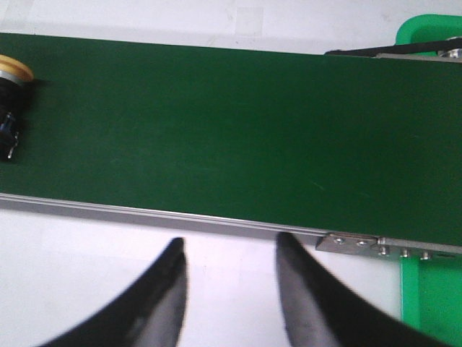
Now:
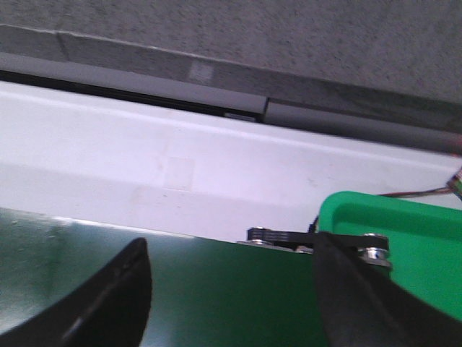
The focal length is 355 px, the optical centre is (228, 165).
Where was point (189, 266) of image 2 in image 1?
[271, 77]
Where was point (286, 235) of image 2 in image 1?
[364, 50]
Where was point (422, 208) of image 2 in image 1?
out of view
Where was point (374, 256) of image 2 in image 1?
[457, 58]
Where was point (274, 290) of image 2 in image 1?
[354, 92]
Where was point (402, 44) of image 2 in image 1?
out of view
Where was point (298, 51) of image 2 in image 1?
out of view
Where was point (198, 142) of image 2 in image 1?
out of view
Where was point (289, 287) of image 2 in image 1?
[368, 89]
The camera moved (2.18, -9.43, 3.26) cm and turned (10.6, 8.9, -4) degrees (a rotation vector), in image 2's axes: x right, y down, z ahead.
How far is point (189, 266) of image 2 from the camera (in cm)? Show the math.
In image 1: (271, 77)
Lens distortion: small
Corrected for the turn = (271, 77) rotated by (-10.6, -8.9, 4) degrees = (219, 146)
Parallax in y = 146 - 266 = -120 px
Pixels from centre = 146 - 165 = -19 px
Depth = (focal length * move down - pixels from centre * move ahead) / parallax = (355 * (-9.43) - (-19) * 3.26) / (-120) = (-3347.65 - (-61.94)) / (-120) = -3285.71 / (-120) = 27.4 cm
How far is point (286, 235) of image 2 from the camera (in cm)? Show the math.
In image 1: (364, 50)
Lens distortion: small
Corrected for the turn = (364, 50) rotated by (-10.6, -8.9, 4) degrees = (305, 130)
Parallax in y = 130 - 235 = -105 px
Pixels from centre = 130 - 165 = -35 px
Depth = (focal length * move down - pixels from centre * move ahead) / parallax = (355 * (-9.43) - (-35) * 3.26) / (-105) = (-3347.65 - (-114.1)) / (-105) = -3233.55 / (-105) = 30.8 cm
